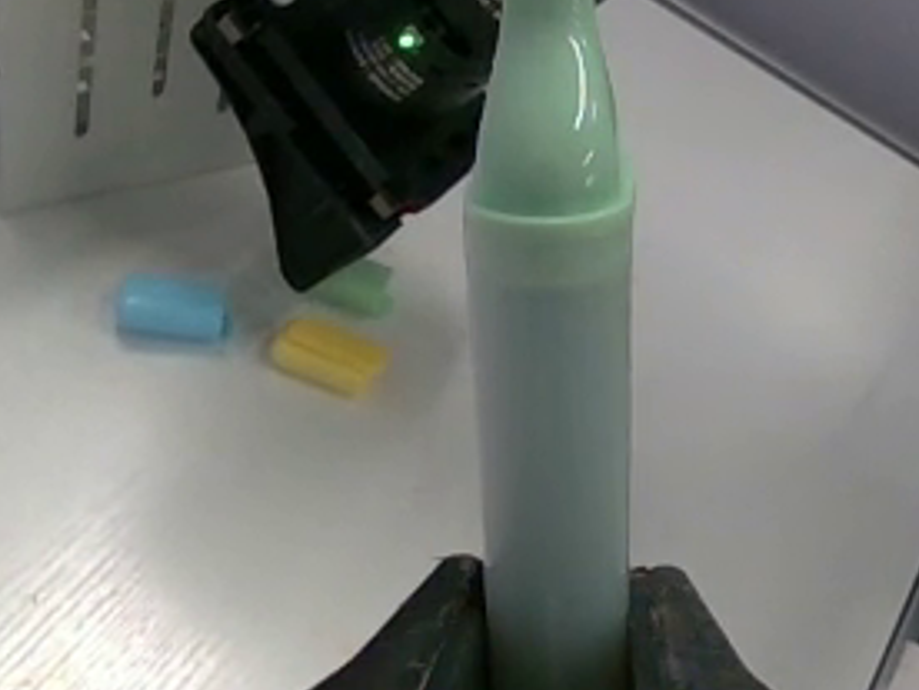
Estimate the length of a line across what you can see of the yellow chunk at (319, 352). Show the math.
Real span ≈ 4.2 cm
Opposite edges: (278, 336), (377, 376)
Span in the image = sqrt((377 - 278)^2 + (376 - 336)^2) = 107 px
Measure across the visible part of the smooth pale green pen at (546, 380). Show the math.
Real span ≈ 1.3 cm
Opposite edges: (477, 380), (630, 380)
Span in the image = 630 - 477 = 153 px
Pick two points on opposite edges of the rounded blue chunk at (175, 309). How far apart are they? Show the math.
Real span ≈ 4.1 cm
Opposite edges: (117, 304), (226, 314)
Span in the image = sqrt((226 - 117)^2 + (314 - 304)^2) = 109 px
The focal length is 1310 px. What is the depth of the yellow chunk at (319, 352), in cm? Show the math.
Distance from the camera = focal length * real span / span in the image = 1310 * 4.2 / 107 = 51.4 cm
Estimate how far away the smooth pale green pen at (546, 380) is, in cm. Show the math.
Distance from the camera = focal length * real span / span in the image = 1310 * 1.3 / 153 = 11.1 cm
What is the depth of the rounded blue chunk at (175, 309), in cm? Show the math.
Distance from the camera = focal length * real span / span in the image = 1310 * 4.1 / 109 = 49.3 cm
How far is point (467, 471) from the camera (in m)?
0.527
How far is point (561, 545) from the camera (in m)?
0.117
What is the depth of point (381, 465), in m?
0.514
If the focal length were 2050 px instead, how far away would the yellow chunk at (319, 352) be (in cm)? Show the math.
Distance from the camera = focal length * real span / span in the image = 2050 * 4.2 / 107 = 80.5 cm
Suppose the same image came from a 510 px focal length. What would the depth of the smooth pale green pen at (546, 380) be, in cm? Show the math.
Distance from the camera = focal length * real span / span in the image = 510 * 1.3 / 153 = 4.3 cm
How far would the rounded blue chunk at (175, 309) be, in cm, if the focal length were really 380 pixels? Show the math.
Distance from the camera = focal length * real span / span in the image = 380 * 4.1 / 109 = 14.3 cm
